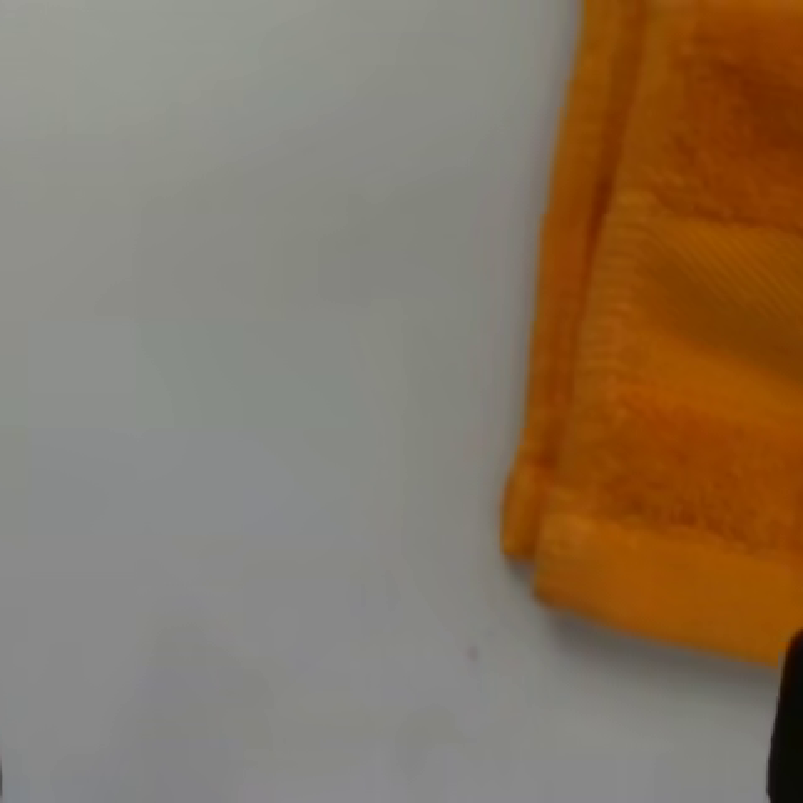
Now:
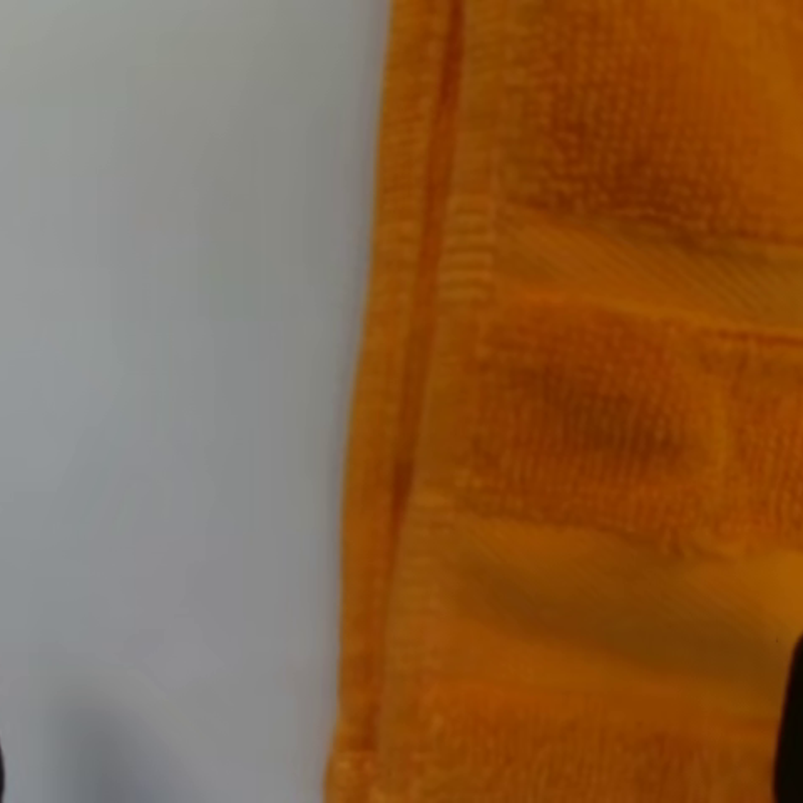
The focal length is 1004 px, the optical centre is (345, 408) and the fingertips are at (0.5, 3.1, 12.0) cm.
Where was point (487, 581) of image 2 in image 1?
[672, 288]
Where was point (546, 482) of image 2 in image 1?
[737, 181]
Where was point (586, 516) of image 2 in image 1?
[771, 216]
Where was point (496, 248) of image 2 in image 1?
out of view
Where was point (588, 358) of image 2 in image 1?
[775, 52]
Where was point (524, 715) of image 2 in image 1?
[700, 419]
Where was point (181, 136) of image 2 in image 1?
out of view
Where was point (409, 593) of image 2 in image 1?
[603, 294]
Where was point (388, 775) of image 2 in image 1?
[570, 471]
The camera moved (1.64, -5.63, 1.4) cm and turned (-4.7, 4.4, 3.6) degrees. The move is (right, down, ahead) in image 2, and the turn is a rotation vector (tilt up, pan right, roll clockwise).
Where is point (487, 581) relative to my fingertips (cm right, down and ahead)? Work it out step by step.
In image 1: (672, 288)
Lens distortion: small
With the camera's turn undone = (672, 288) rotated by (4.7, -4.4, -3.6) degrees = (582, 189)
Shift in y = 189 - 581 = -392 px
Pixels from centre = 189 - 408 = -219 px
Depth = (focal length * move down - pixels from centre * move ahead) / shift = (1004 * (-5.63) - (-219) * 1.4) / (-392) = (-5652.52 - (-306.6)) / (-392) = -5345.92 / (-392) = 13.6 cm
Right of the camera = (x - centre x) * depth / focal length = (487 - 345) * 13.6 / 1004 = 1.9 cm
Down from the camera = (y - centre y) * depth / focal length = (581 - 408) * 13.6 / 1004 = 2.3 cm
From the fingertips = (right, down, depth) - fingertips = (1.9, 2.3, 13.6) - (0.5, 3.1, 12.0) = (1.4, -0.8, 1.6) cm
Between the fingers? no
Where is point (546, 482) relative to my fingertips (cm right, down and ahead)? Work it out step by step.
In image 1: (737, 181)
Lens distortion: small
With the camera's turn undone = (737, 181) rotated by (4.7, -4.4, -3.6) degrees = (641, 78)
Shift in y = 78 - 482 = -404 px
Pixels from centre = 78 - 408 = -330 px
Depth = (focal length * move down - pixels from centre * move ahead) / shift = (1004 * (-5.63) - (-330) * 1.4) / (-404) = (-5652.52 - (-462)) / (-404) = -5190.52 / (-404) = 12.8 cm
Right of the camera = (x - centre x) * depth / focal length = (546 - 345) * 12.8 / 1004 = 2.6 cm
Down from the camera = (y - centre y) * depth / focal length = (482 - 408) * 12.8 / 1004 = 0.9 cm
From the fingertips = (right, down, depth) - fingertips = (2.6, 0.9, 12.8) - (0.5, 3.1, 12.0) = (2.1, -2.2, 0.8) cm
Between the fingers? no
